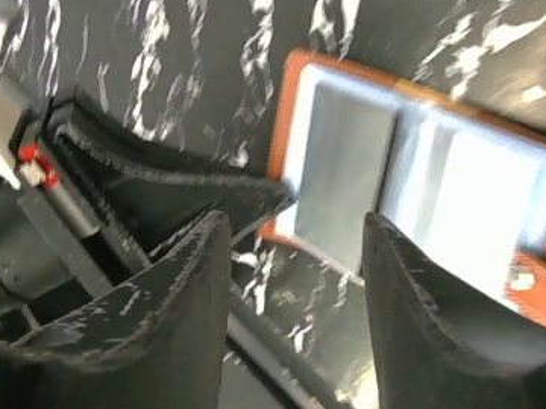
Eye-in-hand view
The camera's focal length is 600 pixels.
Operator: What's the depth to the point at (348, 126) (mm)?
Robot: Approximately 274 mm.
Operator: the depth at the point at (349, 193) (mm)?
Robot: Approximately 282 mm.
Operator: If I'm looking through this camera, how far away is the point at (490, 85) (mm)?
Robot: Approximately 236 mm.
